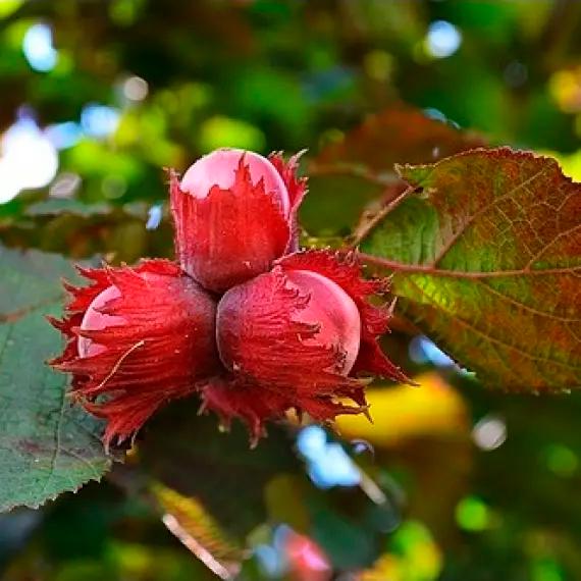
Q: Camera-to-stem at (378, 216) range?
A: 0.266m.
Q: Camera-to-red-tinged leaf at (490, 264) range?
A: 0.252m.
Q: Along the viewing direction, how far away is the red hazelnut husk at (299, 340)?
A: 0.220m.
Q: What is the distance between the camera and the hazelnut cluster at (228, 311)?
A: 0.230m.
